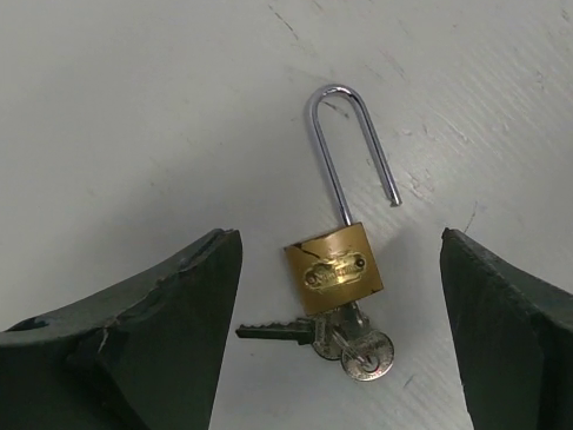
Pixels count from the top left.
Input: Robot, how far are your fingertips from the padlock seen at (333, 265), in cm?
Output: 1.5
